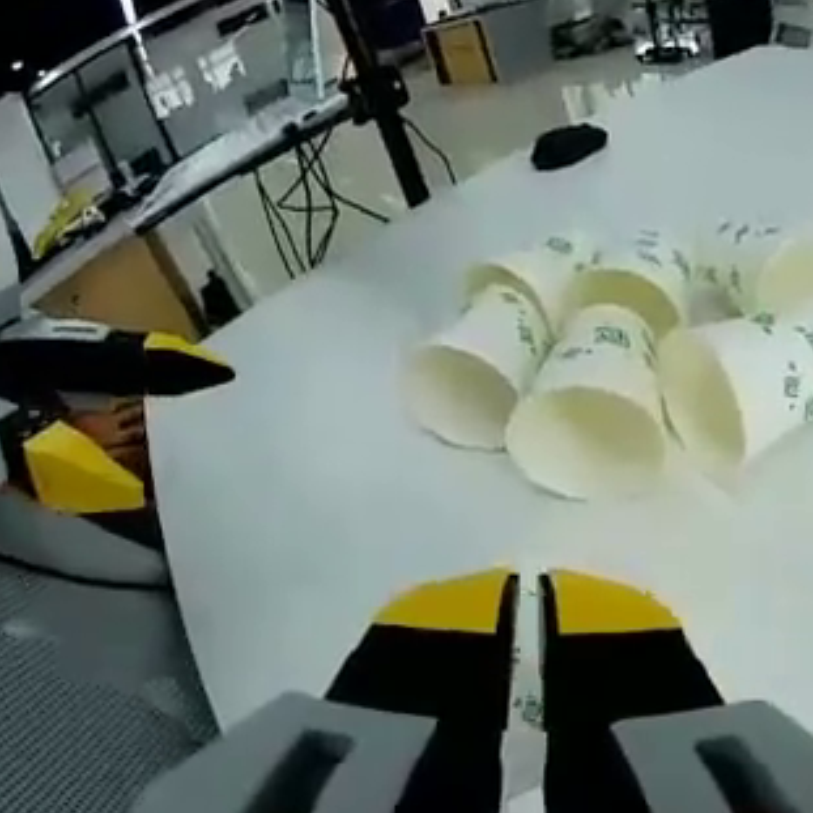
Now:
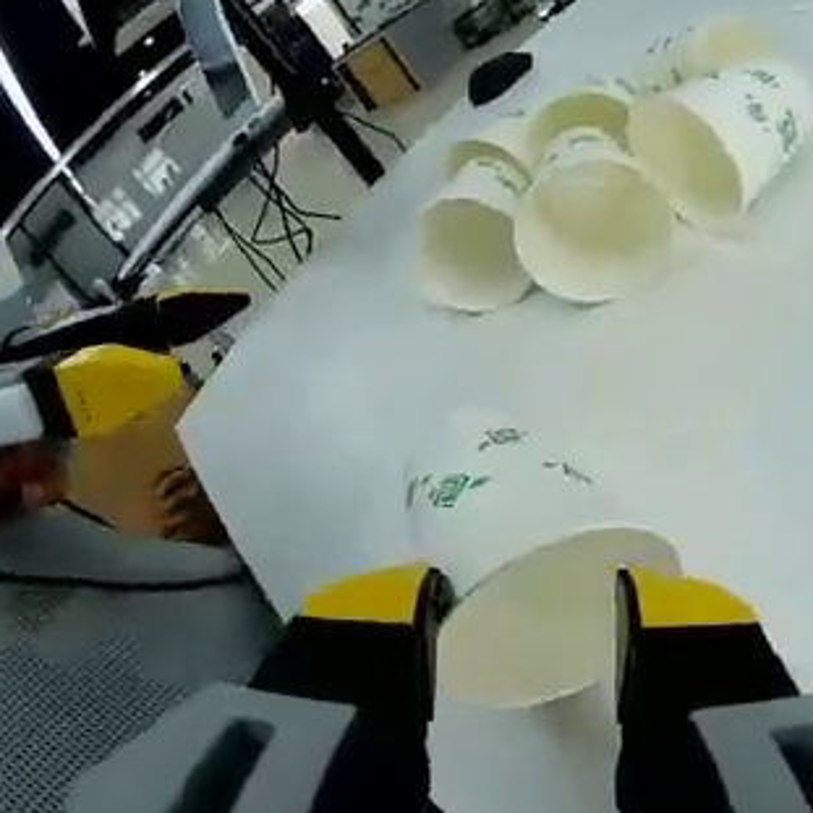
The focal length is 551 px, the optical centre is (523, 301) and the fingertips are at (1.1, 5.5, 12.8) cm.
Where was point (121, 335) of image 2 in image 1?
[100, 374]
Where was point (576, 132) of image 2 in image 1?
[608, 313]
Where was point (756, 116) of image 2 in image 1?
[789, 391]
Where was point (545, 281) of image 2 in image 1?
[524, 463]
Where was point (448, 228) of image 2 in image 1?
[456, 368]
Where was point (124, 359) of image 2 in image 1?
[88, 463]
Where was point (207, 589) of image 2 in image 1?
[135, 592]
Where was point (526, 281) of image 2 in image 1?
[508, 447]
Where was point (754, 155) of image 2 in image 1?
[769, 424]
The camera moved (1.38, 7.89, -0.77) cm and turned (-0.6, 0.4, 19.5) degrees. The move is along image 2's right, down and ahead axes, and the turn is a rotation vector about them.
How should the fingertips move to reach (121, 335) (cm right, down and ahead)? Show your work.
Same point in image 1: (100, 374)
Lens distortion: too large to triangulate
Estimated depth ≈ 20.6 cm
Right of the camera ≈ -18.7 cm
Down from the camera ≈ 1.6 cm
Offset = (right, down, depth) - fingertips = (-18.7, 1.6, 20.6) - (1.1, 5.5, 12.8) = (-19.8, -3.9, 7.8) cm
Between the fingers? no
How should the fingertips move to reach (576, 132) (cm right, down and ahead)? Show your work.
Same point in image 1: (608, 313)
Lens distortion: small
With the camera's turn undone = (608, 313) rotated by (0.6, -0.4, -19.5) degrees = (602, 279)
Shift in y = 279 - 132 = 147 px
Pixels from centre = 279 - 301 = -22 px
Depth = (focal length * move down - pixels from centre * move ahead) / shift = (551 * 7.89 - (-22) * (-0.77)) / 147 = (4347.39 - 16.94) / 147 = 4330.45 / 147 = 29.5 cm
Right of the camera ≈ 2.9 cm
Down from the camera ≈ -9.4 cm
Offset = (right, down, depth) - fingertips = (2.9, -9.4, 29.5) - (1.1, 5.5, 12.8) = (1.8, -14.9, 16.7) cm
Between the fingers? no
